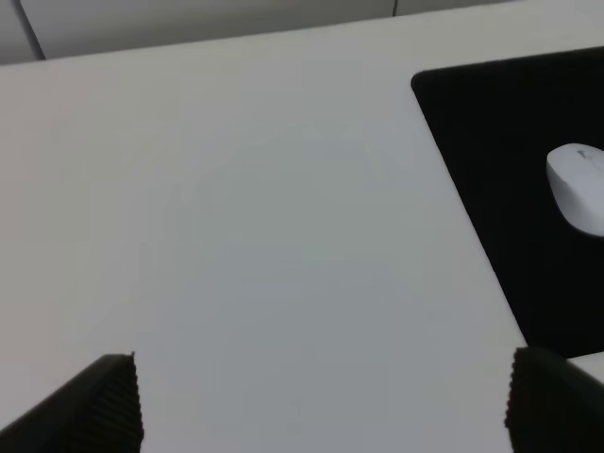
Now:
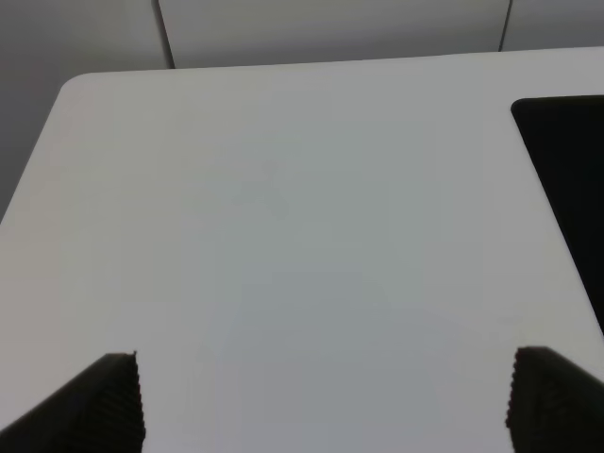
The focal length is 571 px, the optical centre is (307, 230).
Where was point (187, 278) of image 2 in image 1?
[91, 322]
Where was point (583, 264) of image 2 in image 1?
[491, 250]
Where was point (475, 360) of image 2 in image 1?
[397, 370]
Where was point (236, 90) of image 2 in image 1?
[118, 85]
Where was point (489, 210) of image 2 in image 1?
[398, 202]
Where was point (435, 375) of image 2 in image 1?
[360, 391]
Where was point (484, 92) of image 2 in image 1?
[383, 65]
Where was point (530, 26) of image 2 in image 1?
out of view
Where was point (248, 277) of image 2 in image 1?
[159, 312]
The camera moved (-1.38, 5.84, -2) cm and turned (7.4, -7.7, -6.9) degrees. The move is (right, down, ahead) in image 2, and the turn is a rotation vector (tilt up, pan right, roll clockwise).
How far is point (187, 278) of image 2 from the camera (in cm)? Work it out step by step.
In image 1: (91, 322)
Lens distortion: small
Without the rotation = (91, 322) rotated by (-7.4, 7.7, 6.9) degrees = (157, 372)
Shift in y = 372 - 278 = 94 px
Pixels from centre = 372 - 230 = 142 px
Depth = (focal length · move down - pixels from centre · move ahead) / shift = (571 · 5.84 - 142 · (-2)) / 94 = (3334.64 - (-284)) / 94 = 3618.64 / 94 = 38.5 cm
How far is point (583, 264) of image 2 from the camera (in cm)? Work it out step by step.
In image 1: (491, 250)
Lens distortion: small
Without the rotation = (491, 250) rotated by (-7.4, 7.7, 6.9) degrees = (575, 356)
Shift in y = 356 - 264 = 92 px
Pixels from centre = 356 - 230 = 126 px
Depth = (focal length · move down - pixels from centre · move ahead) / shift = (571 · 5.84 - 126 · (-2)) / 92 = (3334.64 - (-252)) / 92 = 3586.64 / 92 = 39.0 cm
